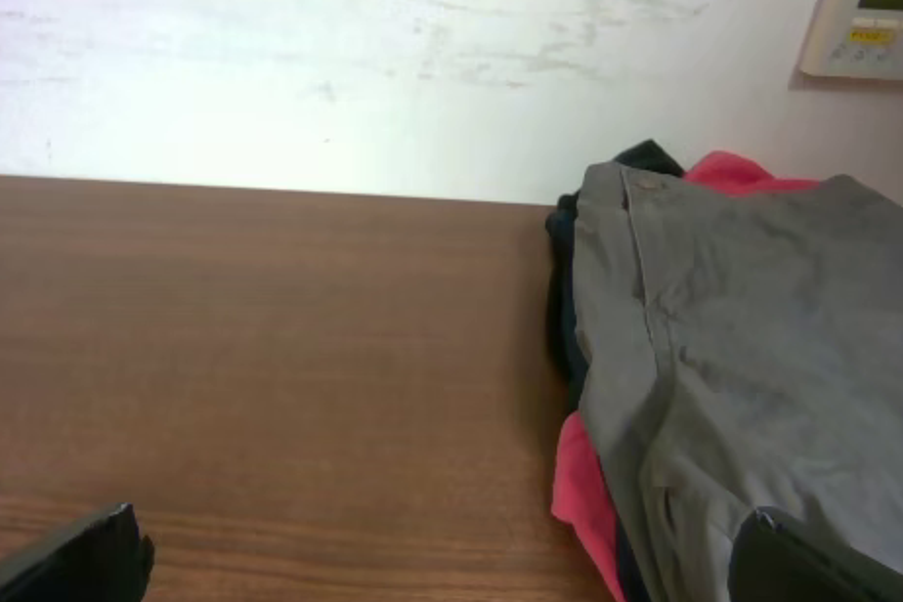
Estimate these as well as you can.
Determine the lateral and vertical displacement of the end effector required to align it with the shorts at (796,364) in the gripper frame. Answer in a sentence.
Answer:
Go 168mm right and 79mm down.
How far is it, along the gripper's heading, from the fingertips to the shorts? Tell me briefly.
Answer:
About 189mm.
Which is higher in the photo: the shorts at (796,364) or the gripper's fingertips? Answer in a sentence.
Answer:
The shorts at (796,364) is higher in the photo.
